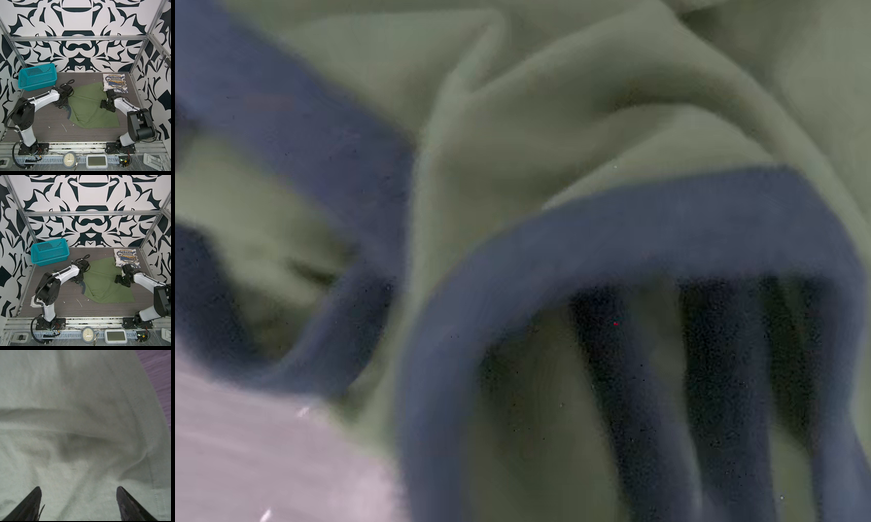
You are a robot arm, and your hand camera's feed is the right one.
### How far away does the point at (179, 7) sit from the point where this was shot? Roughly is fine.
115 mm

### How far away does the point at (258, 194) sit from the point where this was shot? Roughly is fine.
124 mm

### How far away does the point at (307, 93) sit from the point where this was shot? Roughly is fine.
115 mm

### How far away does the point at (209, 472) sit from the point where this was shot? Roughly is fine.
159 mm

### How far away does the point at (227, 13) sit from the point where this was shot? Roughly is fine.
116 mm

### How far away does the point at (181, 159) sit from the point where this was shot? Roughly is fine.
122 mm

